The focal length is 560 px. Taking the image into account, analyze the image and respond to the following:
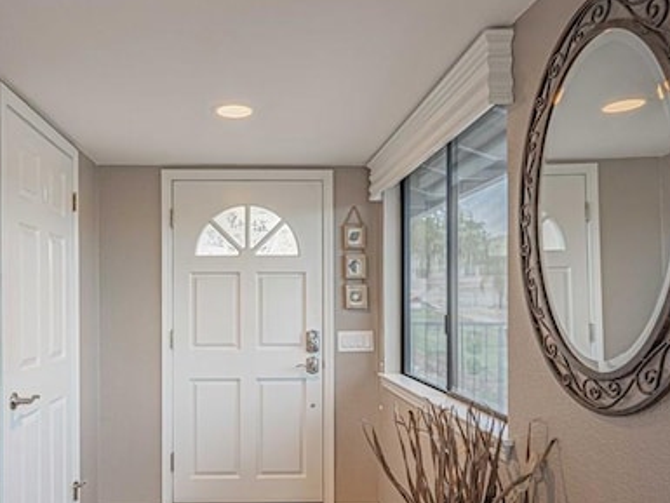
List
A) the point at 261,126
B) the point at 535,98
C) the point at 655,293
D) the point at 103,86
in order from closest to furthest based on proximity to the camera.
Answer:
1. the point at 655,293
2. the point at 535,98
3. the point at 103,86
4. the point at 261,126

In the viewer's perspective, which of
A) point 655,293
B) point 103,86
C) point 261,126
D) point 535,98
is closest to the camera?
point 655,293

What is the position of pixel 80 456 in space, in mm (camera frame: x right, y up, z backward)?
(-1368, -1106, -2792)

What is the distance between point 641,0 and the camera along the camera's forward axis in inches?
48.9

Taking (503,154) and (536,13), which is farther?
(503,154)

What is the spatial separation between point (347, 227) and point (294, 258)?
37 centimetres

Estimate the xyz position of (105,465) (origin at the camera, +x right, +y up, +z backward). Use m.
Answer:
(-1.38, -1.29, -3.13)

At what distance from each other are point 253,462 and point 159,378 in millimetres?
765

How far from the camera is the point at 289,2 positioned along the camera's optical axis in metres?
1.57

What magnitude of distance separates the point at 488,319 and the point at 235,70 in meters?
1.28

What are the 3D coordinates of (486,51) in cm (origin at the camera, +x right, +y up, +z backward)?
(43, 58, -179)

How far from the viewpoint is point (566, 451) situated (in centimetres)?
147

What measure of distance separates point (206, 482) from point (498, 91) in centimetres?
268

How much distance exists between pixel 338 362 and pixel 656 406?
7.66 ft

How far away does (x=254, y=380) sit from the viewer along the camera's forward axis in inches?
131

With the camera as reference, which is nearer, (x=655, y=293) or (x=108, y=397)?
(x=655, y=293)

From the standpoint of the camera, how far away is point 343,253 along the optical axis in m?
3.45

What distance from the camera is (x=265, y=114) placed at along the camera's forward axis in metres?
2.46

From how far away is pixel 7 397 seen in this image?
190cm

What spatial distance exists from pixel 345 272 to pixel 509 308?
1.71 m

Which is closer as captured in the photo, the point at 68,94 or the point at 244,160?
the point at 68,94

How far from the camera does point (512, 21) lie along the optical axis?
1.78 metres

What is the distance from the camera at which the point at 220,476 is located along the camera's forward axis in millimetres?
3259
